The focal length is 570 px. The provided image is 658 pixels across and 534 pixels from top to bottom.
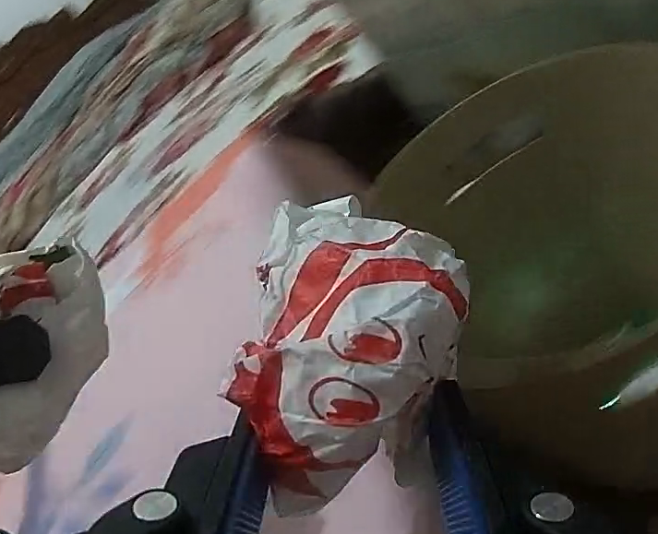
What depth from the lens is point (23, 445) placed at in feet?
0.502

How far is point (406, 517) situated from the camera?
0.153 meters

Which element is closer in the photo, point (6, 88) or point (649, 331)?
point (649, 331)

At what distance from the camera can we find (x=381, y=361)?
10.0 centimetres

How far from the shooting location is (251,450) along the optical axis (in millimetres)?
98

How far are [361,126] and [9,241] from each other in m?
1.228

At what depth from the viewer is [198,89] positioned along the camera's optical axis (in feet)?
4.410

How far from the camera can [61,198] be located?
1491 mm

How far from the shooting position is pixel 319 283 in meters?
0.110

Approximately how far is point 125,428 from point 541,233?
11.59 inches

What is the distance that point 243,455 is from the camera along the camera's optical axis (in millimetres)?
95

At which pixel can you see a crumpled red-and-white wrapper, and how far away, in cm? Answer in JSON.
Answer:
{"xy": [352, 347], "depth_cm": 10.2}

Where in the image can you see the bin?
(611, 265)

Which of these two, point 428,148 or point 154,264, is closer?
point 428,148

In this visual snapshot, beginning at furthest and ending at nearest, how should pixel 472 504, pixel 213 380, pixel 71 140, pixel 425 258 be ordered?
pixel 71 140, pixel 213 380, pixel 425 258, pixel 472 504

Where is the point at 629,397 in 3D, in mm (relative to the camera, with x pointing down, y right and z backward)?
(49, 113, -190)

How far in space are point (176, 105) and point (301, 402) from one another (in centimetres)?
140.8

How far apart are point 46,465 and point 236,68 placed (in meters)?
1.055

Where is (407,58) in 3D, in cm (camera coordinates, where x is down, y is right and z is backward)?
(-19.7, 7.3, -51.1)
